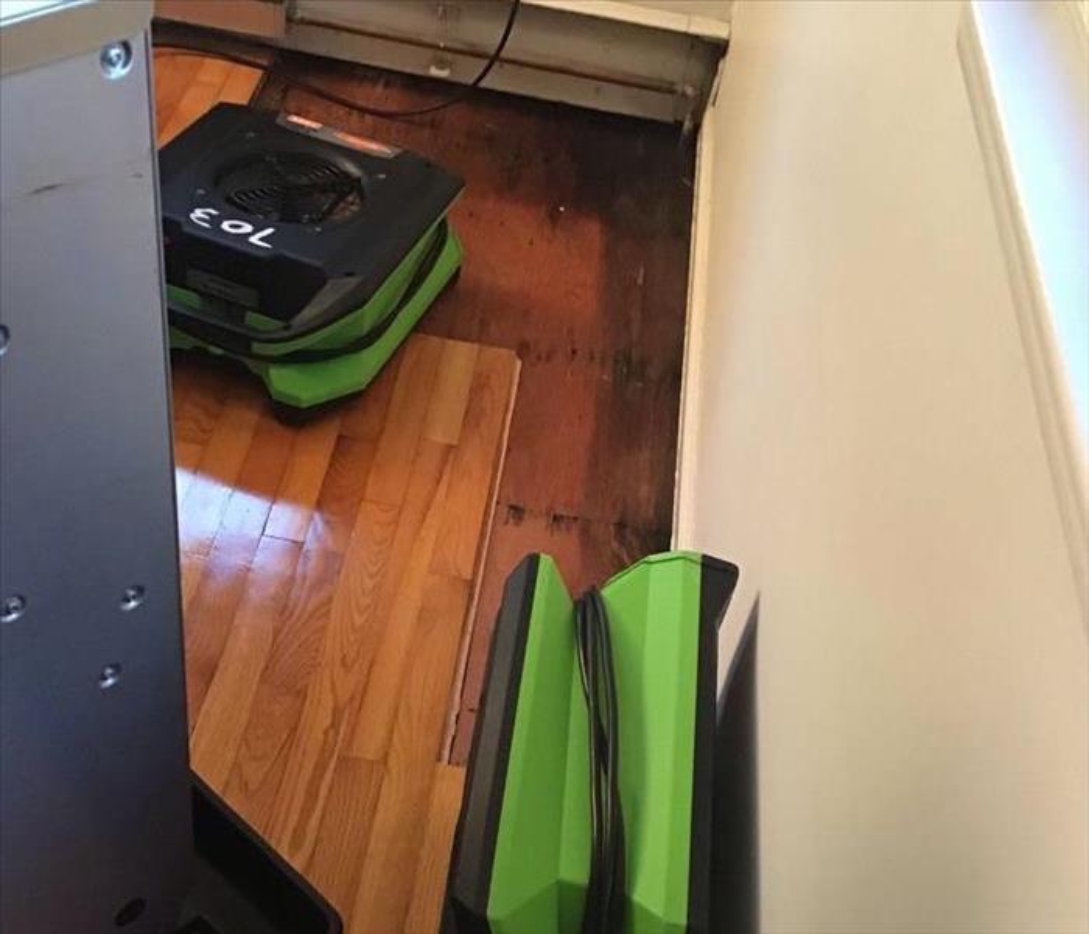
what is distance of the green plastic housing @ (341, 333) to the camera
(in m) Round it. 2.83 m
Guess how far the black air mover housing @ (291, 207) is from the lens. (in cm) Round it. 289 cm
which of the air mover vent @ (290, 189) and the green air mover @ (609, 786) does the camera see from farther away the air mover vent
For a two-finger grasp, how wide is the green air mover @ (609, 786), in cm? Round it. 23 cm
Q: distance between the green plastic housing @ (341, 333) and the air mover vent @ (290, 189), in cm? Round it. 23 cm
